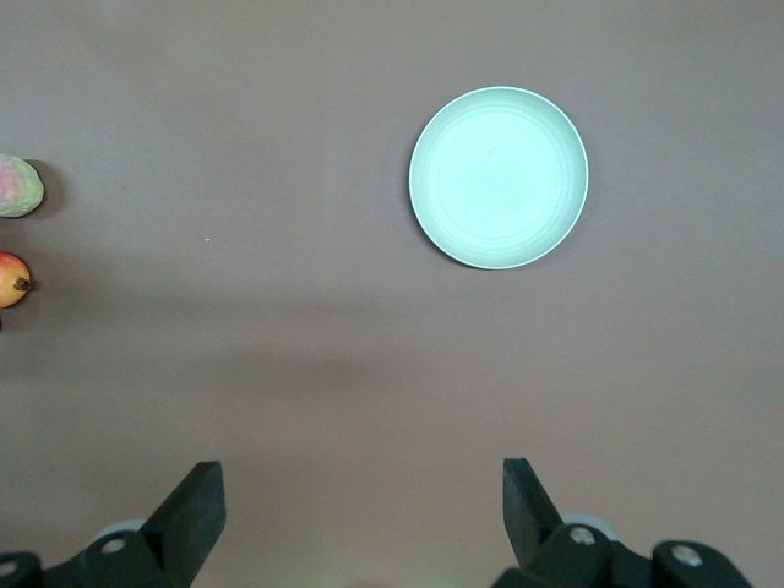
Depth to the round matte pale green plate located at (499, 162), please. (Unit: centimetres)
60.4 cm
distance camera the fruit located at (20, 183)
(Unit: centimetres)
58.3 cm
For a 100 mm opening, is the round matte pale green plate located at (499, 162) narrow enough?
no
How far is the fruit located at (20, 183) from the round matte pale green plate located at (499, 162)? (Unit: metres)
0.600 m
